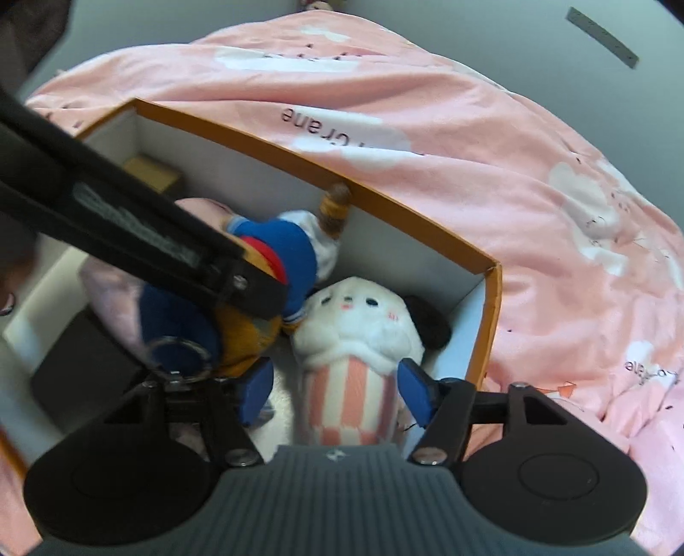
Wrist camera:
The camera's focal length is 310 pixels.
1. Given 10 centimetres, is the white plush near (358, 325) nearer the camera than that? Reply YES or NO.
NO
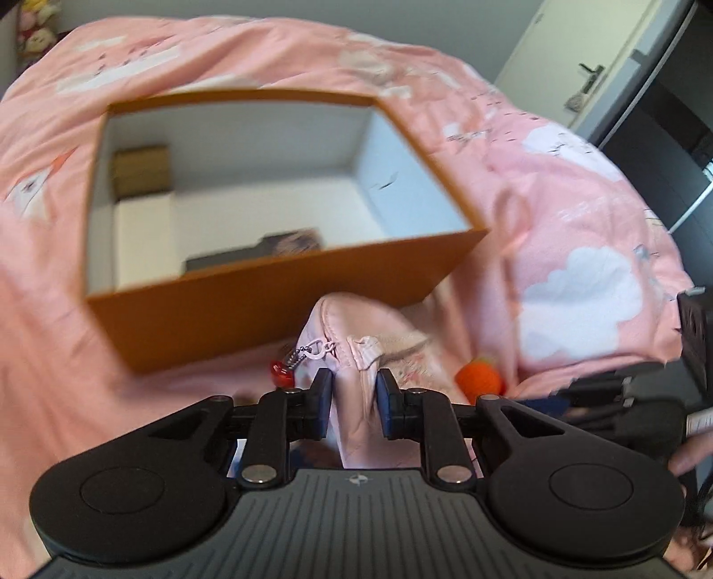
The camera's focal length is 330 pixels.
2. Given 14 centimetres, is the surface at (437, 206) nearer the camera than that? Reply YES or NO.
NO
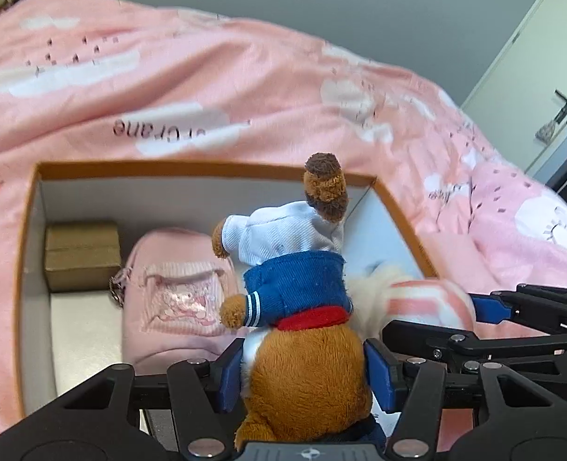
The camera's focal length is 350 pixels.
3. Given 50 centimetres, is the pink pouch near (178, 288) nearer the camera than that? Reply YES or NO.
YES
